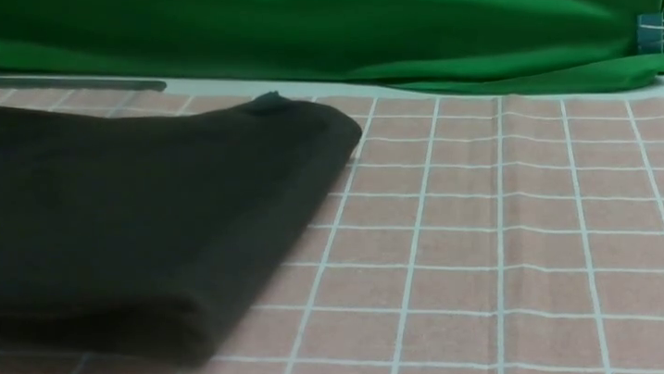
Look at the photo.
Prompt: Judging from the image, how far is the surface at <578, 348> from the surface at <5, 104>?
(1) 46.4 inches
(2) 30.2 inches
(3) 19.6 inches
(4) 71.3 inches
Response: 3

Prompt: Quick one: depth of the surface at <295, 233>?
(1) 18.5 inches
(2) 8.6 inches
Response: 1

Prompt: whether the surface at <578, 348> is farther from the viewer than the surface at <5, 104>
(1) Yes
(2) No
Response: 2

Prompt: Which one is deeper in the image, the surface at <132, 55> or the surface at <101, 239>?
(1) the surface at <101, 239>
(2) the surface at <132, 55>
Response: 2

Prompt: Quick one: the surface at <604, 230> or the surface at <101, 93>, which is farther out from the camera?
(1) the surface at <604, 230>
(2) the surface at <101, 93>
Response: 2

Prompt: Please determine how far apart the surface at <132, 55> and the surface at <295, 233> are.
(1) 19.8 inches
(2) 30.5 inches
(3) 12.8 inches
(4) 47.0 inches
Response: 3

